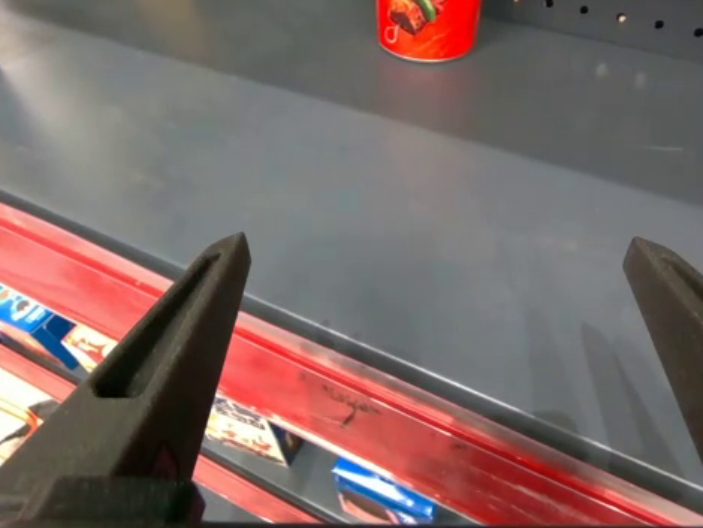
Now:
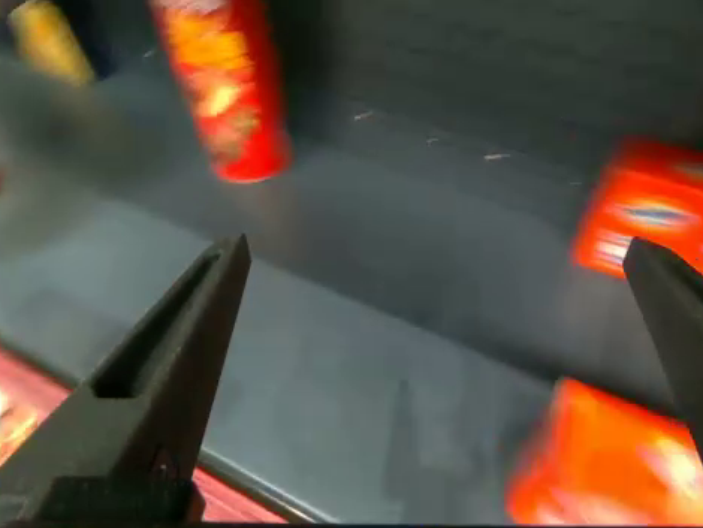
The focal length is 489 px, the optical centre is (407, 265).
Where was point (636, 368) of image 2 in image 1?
out of view
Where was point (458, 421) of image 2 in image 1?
out of view
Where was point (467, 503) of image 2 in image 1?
out of view
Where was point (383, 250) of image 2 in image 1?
out of view
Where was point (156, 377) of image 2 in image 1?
on the gripper
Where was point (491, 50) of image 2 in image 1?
out of view
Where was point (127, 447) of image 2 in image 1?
on the gripper
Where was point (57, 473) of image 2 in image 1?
on the gripper
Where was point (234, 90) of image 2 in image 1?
out of view
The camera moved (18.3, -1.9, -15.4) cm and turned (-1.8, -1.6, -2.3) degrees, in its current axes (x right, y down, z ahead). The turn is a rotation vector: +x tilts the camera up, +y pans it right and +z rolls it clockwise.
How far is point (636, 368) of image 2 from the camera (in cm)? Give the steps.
Match in image 1: out of view, so can't triangulate
Depth by eye ~ 33.5 cm
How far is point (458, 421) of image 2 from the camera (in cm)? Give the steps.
Match in image 1: out of view, so can't triangulate
Depth by eye ~ 31.3 cm
